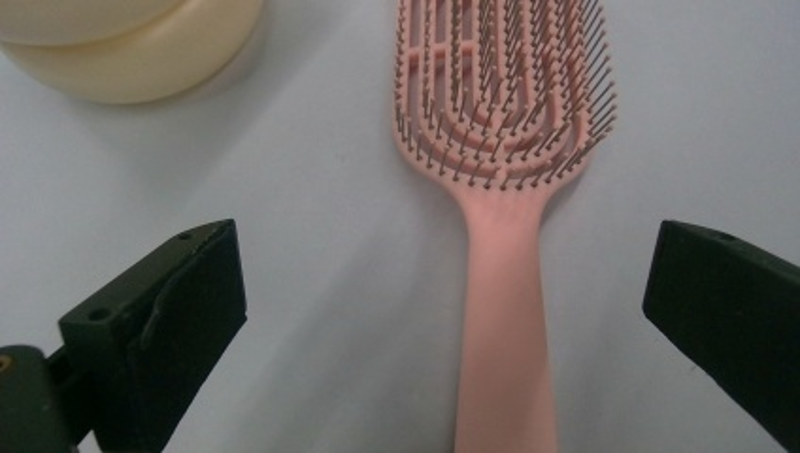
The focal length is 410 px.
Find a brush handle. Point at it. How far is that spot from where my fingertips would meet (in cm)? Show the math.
Where the fingertips would meet: at (436, 233), depth ≈ 11.2 cm
Brush handle: at (506, 404), depth ≈ 10.9 cm
Ahead = object depth - fingertip depth = 10.9 - 11.2 = -0.3 cm
Right of the fingertips ≈ 1.8 cm
Down from the fingertips ≈ 4.5 cm
Distance = √(ahead² + right² + down²) = √((-0.3)² + 1.8² + 4.5²) = 4.9 cm
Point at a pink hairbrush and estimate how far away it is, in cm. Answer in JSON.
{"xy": [506, 108], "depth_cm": 13.7}
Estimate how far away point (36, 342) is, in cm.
14.2
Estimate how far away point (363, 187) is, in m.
0.150
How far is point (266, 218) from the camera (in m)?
0.149
